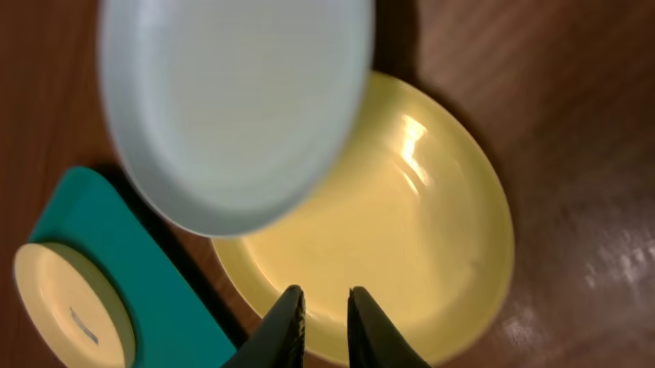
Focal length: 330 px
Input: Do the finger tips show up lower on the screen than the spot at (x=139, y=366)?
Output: No.
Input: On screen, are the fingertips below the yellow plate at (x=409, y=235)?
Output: Yes.
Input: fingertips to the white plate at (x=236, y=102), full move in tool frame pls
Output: 55 mm left, 31 mm up and 133 mm forward in the gripper frame.
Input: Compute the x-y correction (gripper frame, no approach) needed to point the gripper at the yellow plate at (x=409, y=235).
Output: The alignment correction needed for the yellow plate at (x=409, y=235) in the gripper frame is 47 mm right and 33 mm down.
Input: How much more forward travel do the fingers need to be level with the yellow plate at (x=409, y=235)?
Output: 85 mm in the pointing direction.
